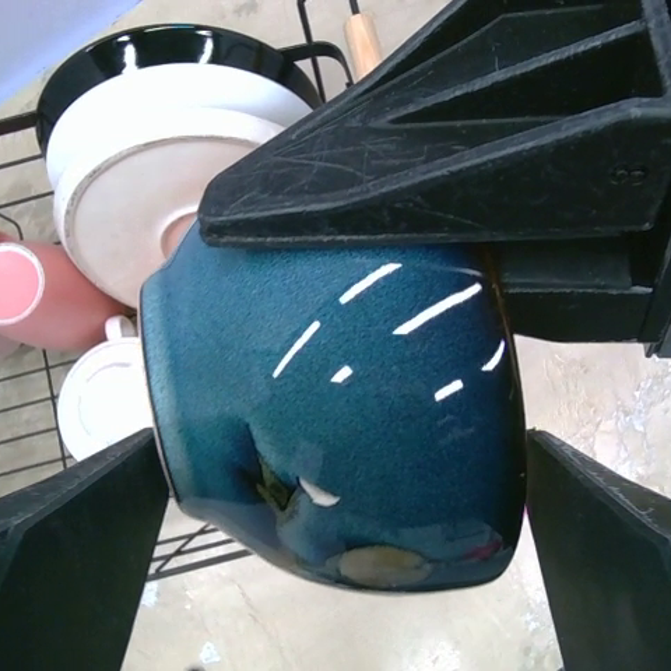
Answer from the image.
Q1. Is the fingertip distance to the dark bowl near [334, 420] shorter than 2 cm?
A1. no

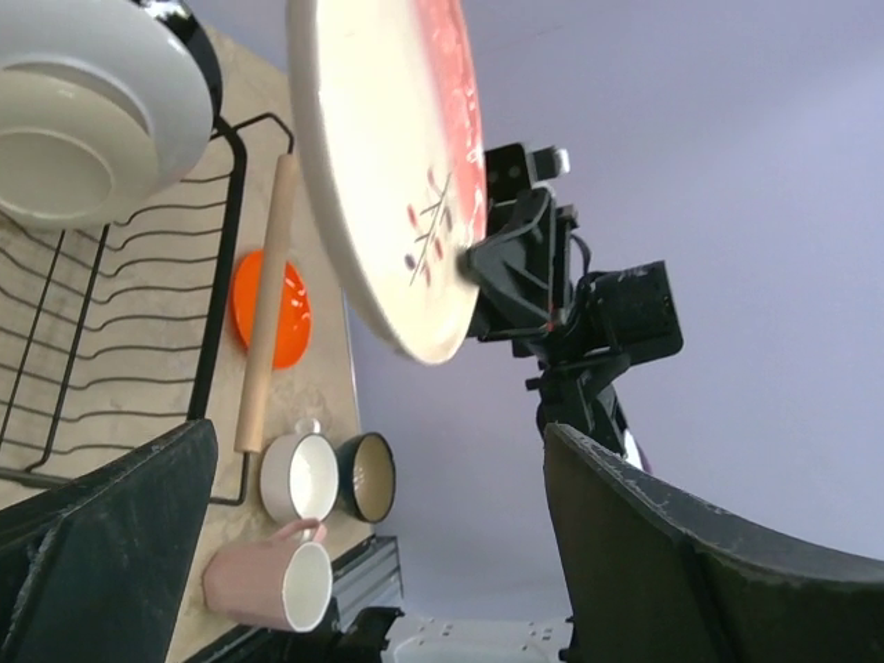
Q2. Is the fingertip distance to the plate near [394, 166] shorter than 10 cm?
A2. no

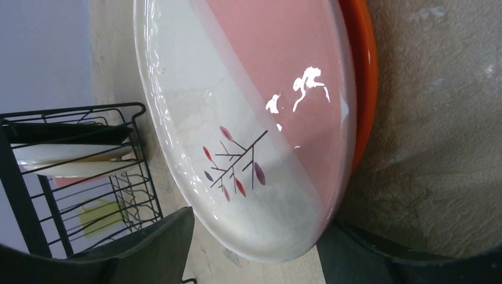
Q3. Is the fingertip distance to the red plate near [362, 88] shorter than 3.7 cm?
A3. no

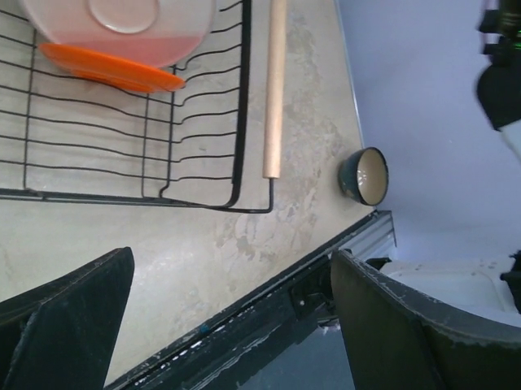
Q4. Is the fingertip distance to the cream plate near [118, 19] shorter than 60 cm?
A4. yes

